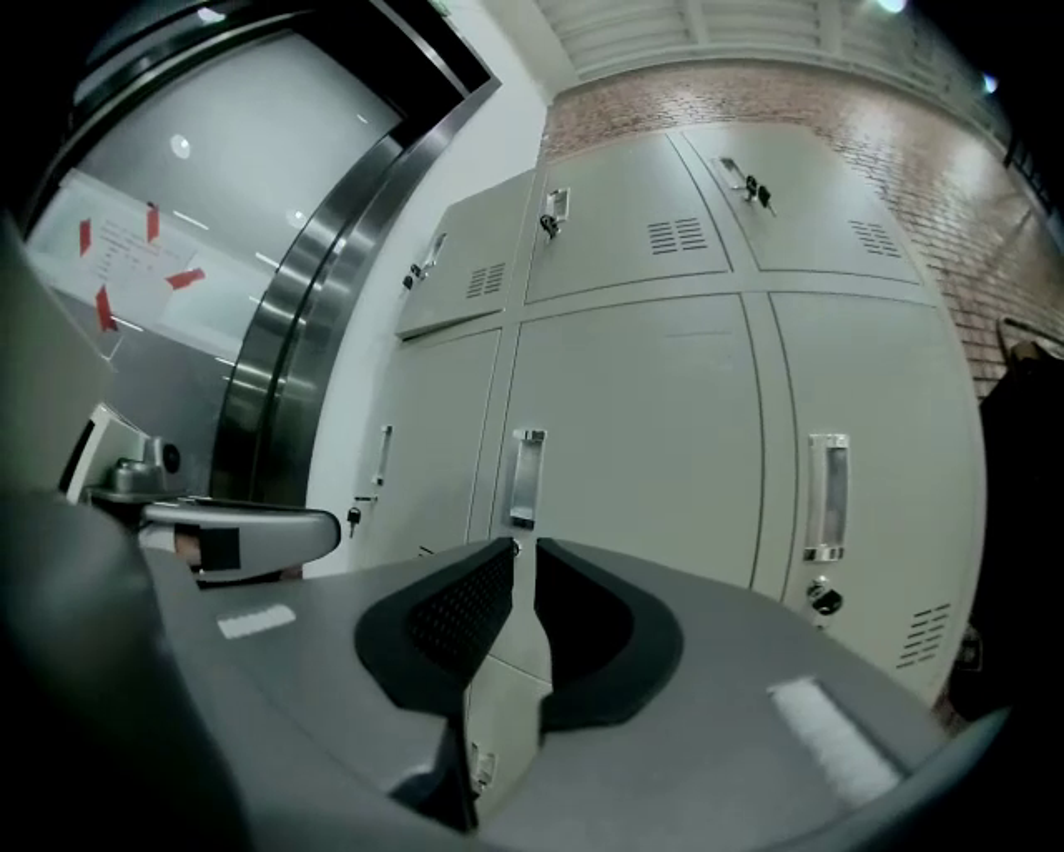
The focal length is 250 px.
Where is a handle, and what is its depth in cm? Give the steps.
Location: (529, 440)
Endpoints: (524, 528), (530, 430)
Size in pixels = sqrt((530 - 524)^2 + (528 - 430)^2) = 98 px
True size: about 10.9 cm
Distance = focal length * true size / size in pixels = 250 * 10.9 / 98 = 27.8 cm
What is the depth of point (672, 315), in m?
0.234
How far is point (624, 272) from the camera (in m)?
0.273
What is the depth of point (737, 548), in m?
0.160
